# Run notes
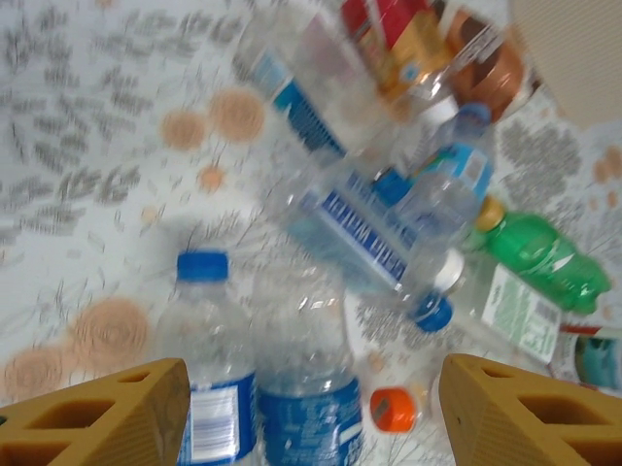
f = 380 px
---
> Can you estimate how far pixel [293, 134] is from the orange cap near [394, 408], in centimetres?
21.3 centimetres
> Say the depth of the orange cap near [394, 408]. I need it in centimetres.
25.7 centimetres
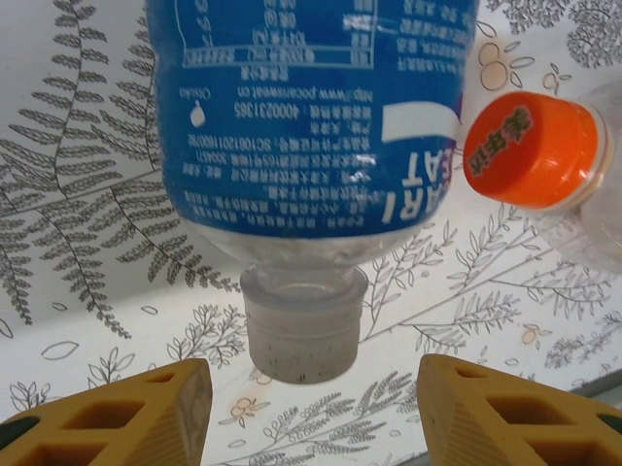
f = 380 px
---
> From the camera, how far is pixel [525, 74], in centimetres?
13.4 centimetres
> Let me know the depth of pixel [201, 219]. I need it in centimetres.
6.9 centimetres
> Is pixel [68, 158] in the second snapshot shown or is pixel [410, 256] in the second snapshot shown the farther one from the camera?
pixel [410, 256] in the second snapshot shown
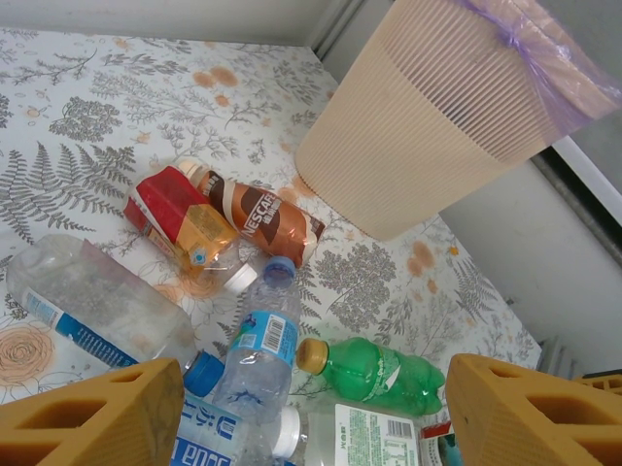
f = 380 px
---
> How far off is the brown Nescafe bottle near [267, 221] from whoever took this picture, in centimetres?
38.3 centimetres
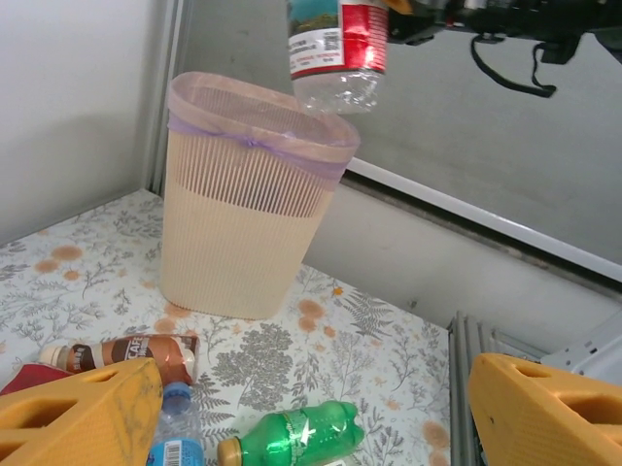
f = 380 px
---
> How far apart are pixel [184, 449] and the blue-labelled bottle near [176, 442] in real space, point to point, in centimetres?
1.0 centimetres
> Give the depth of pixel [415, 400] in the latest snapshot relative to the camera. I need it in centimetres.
55.9 centimetres
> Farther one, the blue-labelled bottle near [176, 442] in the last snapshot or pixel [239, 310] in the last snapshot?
pixel [239, 310] in the last snapshot
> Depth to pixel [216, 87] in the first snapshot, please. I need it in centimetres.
27.9 centimetres
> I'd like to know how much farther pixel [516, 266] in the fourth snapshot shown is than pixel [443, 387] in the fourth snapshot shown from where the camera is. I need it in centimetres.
17.3 centimetres
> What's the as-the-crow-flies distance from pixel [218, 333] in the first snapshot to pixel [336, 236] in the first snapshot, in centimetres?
9.3 centimetres
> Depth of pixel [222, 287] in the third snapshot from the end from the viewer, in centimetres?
12.8 centimetres
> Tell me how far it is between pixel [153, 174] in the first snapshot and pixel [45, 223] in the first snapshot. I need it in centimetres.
6.9 centimetres
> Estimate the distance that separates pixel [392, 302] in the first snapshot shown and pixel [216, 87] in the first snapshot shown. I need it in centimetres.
21.0 centimetres
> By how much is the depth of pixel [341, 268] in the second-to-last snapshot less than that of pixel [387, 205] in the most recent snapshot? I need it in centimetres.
32.8 centimetres
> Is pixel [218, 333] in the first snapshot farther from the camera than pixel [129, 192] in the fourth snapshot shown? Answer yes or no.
no
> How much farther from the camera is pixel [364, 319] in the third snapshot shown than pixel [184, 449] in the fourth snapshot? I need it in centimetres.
12.7 centimetres
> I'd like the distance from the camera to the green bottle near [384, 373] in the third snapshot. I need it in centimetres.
35.3 centimetres
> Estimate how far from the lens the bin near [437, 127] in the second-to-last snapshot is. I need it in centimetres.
37.9 centimetres
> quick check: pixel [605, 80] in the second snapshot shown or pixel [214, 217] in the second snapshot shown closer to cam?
pixel [214, 217] in the second snapshot shown
